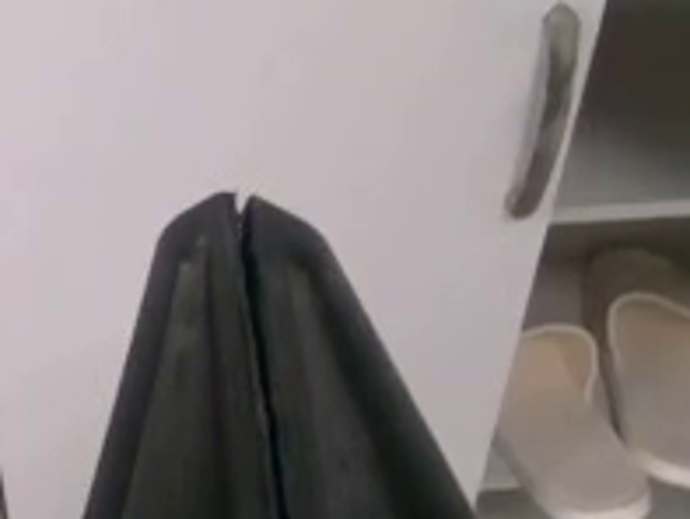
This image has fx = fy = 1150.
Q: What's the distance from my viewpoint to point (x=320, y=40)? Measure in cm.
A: about 39.2 cm
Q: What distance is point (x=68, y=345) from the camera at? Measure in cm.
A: about 45.3 cm
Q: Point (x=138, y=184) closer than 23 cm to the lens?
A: no
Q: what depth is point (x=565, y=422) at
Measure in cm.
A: about 67.5 cm
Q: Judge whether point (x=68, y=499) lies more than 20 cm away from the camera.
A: yes
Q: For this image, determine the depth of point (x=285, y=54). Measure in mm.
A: about 393 mm
